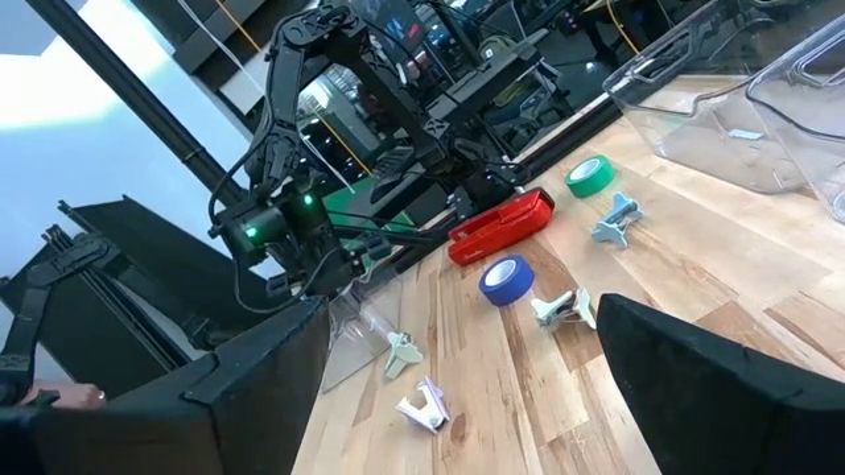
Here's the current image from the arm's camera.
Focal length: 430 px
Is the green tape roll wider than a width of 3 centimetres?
yes
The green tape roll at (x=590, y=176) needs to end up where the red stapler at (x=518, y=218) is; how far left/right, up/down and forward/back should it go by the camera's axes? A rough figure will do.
left 9 centimetres, down 5 centimetres, forward 3 centimetres
